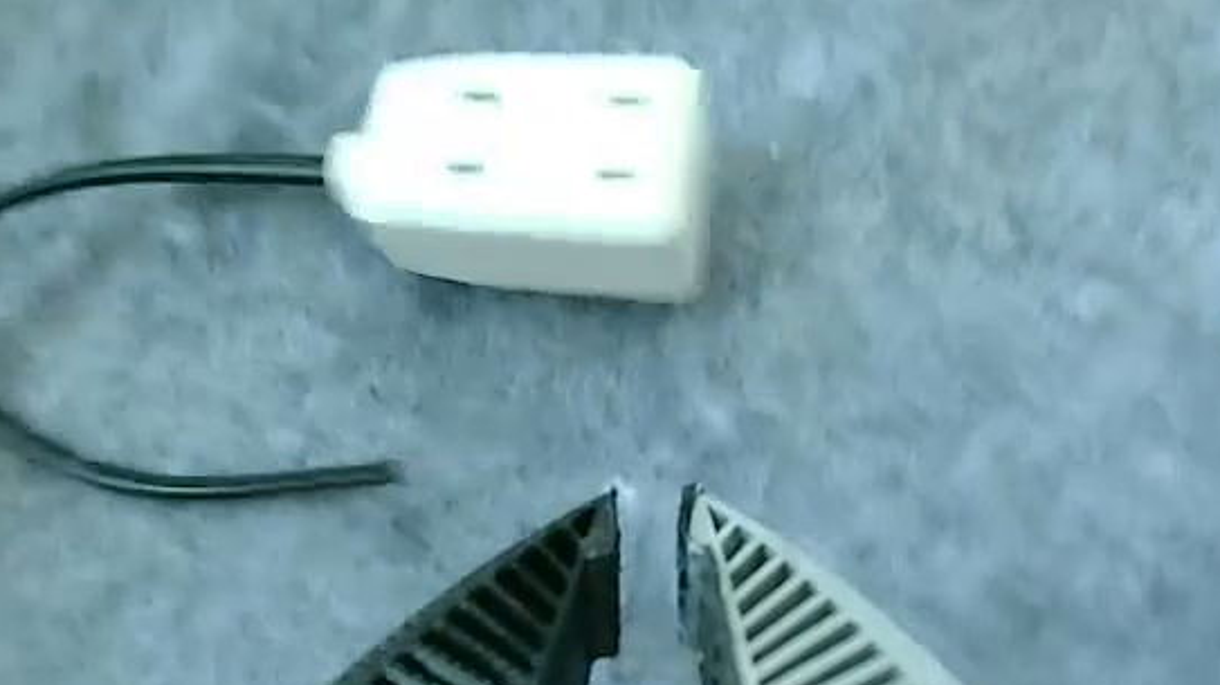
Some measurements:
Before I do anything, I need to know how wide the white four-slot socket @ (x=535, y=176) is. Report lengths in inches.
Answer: ~1.4 inches
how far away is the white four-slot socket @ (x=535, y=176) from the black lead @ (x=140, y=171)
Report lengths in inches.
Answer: ~3.0 inches
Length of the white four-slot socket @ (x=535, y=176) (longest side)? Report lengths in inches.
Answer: ~2.3 inches
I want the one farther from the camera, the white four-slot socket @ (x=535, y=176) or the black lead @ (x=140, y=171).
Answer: The black lead
